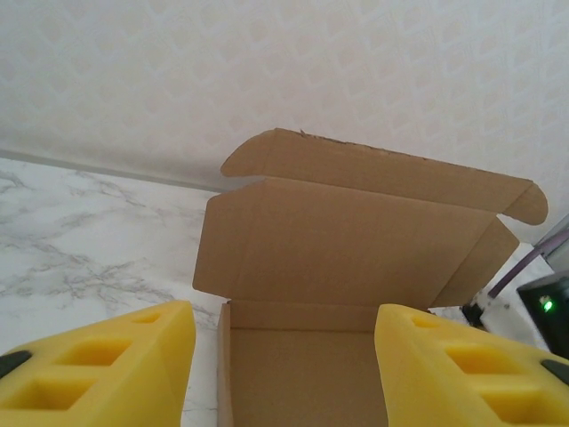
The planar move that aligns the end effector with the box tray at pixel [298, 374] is 1.3 cm to the right and 28.6 cm down.
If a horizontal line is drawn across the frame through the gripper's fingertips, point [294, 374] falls below it.
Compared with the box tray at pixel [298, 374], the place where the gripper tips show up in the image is higher.
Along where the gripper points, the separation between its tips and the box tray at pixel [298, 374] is 18.6 cm.
